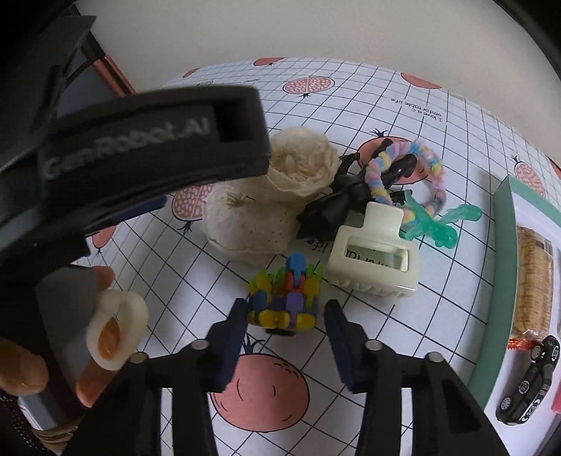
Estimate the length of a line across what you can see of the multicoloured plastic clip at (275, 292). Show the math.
Real span ≈ 3.9 cm
Endpoints: (248, 291), (319, 295)
Span in the image = √((319 − 248)² + (295 − 291)²) = 71 px
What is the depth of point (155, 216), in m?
0.204
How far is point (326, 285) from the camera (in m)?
0.137
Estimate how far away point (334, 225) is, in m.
0.124
